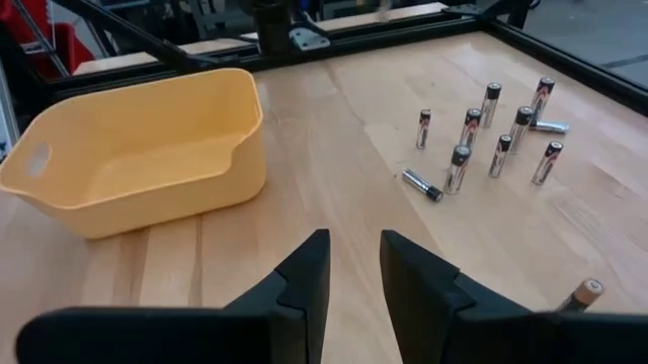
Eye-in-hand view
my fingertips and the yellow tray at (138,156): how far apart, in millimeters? 354 mm
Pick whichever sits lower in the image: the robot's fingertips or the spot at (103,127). the robot's fingertips
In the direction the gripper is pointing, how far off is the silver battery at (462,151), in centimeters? 16.5 cm
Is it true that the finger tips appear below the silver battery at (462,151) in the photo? yes
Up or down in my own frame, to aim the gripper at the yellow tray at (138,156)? down
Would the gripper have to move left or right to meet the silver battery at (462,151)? right
